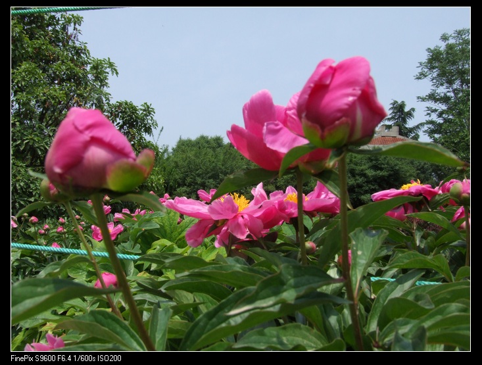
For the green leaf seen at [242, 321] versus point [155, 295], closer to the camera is the green leaf seen at [242, 321].
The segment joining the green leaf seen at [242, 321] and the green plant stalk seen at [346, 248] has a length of 4 in.
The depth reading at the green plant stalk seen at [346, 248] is 21 in.
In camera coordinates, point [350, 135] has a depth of 20 in.
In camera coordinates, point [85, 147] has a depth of 19 in.
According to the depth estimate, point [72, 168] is 19 in from the camera.
